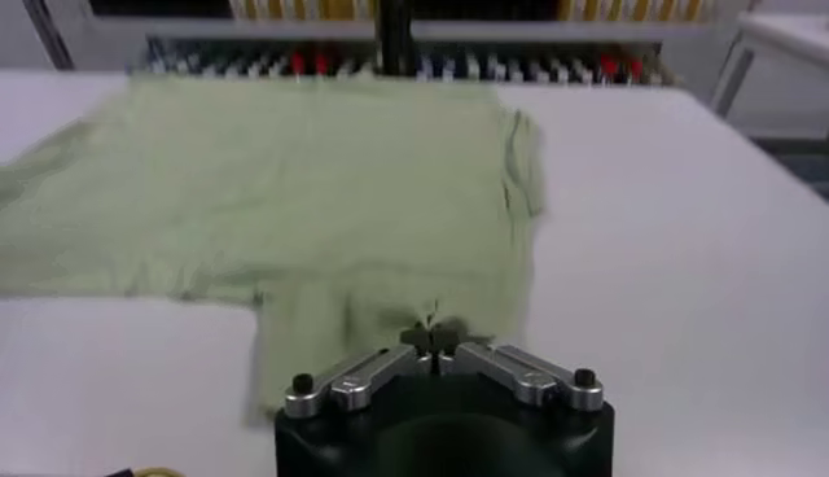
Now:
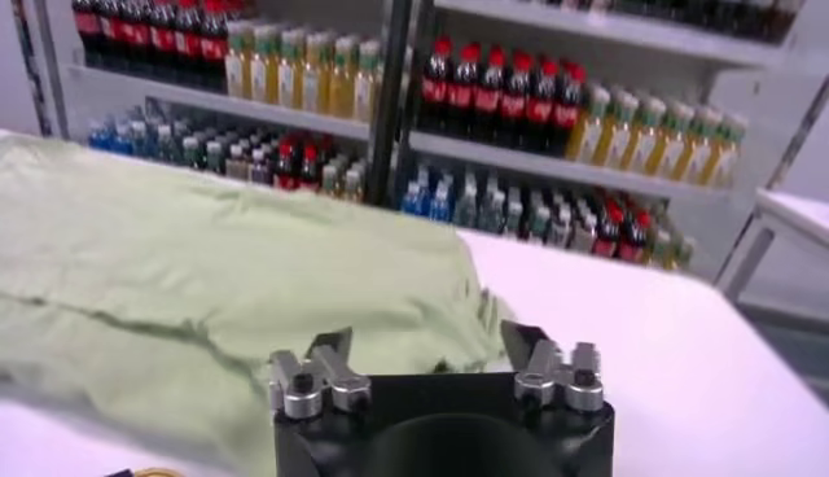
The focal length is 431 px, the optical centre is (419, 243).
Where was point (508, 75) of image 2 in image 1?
out of view
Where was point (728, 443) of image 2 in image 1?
[680, 175]
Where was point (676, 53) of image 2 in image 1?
out of view
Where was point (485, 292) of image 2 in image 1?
[512, 118]
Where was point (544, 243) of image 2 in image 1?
hidden
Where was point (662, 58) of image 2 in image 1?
out of view
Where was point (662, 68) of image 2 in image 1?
out of view
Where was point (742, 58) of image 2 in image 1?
out of view
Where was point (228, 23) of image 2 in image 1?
out of view
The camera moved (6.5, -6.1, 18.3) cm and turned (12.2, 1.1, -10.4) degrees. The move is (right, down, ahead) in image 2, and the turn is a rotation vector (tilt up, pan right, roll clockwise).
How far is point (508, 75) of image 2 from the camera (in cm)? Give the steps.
Same point in image 1: out of view, so can't triangulate
Depth by eye ~ 113.9 cm
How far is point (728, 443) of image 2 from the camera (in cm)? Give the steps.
Same point in image 1: (680, 175)
Lens distortion: small
Without the rotation = (680, 175) rotated by (-12.2, -1.1, 10.4) degrees = (669, 314)
Parallax in y = 314 - 443 = -129 px
Pixels from centre = 314 - 243 = 71 px
Depth = (focal length * move down - pixels from centre * move ahead) / parallax = (431 * (-6.1) - 71 * 18.3) / (-129) = (-2629.1 - 1299.3) / (-129) = -3928.4 / (-129) = 30.5 cm
